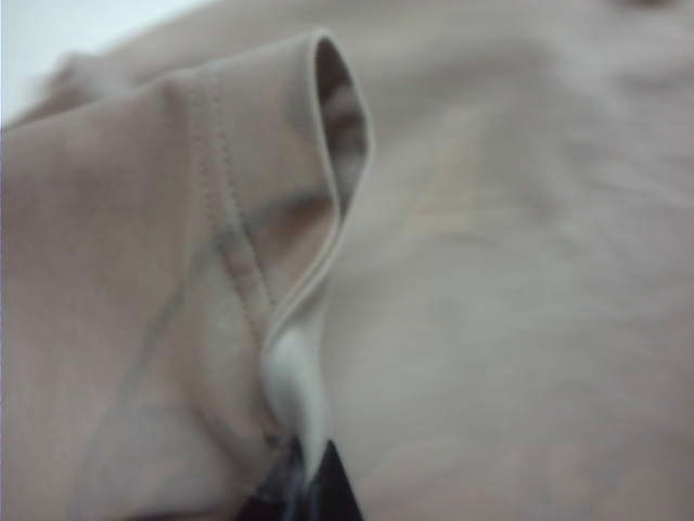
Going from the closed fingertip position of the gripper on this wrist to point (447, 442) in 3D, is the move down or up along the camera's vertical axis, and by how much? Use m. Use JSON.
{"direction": "down", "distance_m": 0.025}

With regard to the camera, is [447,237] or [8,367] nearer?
[8,367]

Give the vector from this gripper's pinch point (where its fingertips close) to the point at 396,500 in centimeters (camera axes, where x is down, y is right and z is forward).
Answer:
(4.3, 2.3, 7.2)

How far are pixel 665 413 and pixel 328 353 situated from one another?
0.424ft

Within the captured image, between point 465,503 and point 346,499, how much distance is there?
11.0 centimetres

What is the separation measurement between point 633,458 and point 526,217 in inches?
3.81

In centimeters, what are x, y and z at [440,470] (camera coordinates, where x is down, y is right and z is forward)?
(7.2, 2.9, 17.2)

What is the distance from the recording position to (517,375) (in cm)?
17.5

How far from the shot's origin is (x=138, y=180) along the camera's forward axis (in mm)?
164

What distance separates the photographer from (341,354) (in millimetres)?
177

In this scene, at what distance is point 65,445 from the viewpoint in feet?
0.48

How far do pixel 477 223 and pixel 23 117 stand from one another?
0.16 m

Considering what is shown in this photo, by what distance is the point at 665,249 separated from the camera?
0.19 meters

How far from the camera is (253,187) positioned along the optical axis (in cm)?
17.1

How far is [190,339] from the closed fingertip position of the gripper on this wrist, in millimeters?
81

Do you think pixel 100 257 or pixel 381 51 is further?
pixel 381 51

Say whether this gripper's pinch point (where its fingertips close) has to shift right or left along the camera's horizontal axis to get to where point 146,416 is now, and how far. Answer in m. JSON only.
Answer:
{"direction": "left", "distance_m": 0.056}

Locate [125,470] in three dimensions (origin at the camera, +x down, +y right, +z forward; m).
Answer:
(0.064, -0.071, 0.151)

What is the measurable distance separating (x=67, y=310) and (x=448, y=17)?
0.536ft

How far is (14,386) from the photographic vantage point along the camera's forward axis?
14.1cm

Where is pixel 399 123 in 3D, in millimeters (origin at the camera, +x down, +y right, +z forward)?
(-55, 17, 195)

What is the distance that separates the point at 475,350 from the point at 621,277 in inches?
2.56

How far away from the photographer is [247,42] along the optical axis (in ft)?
0.59

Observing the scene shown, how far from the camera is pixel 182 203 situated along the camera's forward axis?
166 millimetres
